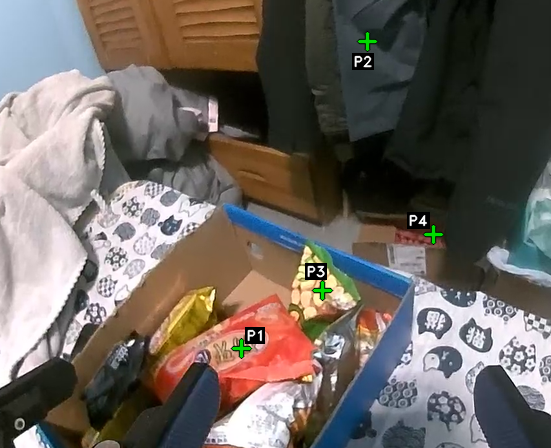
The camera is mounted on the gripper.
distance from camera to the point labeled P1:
0.30m.
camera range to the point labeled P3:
0.34m.
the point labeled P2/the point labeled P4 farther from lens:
The point labeled P4.
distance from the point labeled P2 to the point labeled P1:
0.48m.
